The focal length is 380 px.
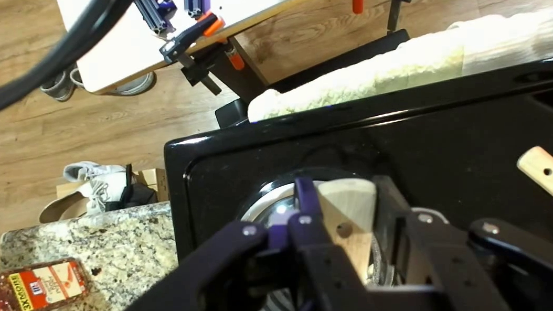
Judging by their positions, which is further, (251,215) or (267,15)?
(267,15)

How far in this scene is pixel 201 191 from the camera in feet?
1.325

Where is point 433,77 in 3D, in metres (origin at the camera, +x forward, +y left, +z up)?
(0.446, -0.180, 0.089)

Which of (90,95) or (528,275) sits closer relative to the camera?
(528,275)

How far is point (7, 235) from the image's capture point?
509 millimetres

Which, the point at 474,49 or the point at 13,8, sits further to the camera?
the point at 13,8

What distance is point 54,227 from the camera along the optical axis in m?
0.496

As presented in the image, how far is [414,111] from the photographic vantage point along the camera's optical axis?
0.369 meters

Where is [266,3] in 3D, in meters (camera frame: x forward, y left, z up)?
(0.586, 0.015, 0.228)

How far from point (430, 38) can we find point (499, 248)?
375mm

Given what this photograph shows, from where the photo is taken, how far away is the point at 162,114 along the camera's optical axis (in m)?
1.378

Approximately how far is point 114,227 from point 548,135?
1.575ft

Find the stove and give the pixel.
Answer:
[458,136]

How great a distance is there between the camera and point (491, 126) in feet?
1.177

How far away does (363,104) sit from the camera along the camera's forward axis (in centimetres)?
37.7

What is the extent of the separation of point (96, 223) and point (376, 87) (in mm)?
384

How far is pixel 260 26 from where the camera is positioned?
1341mm

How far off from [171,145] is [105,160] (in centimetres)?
112.0
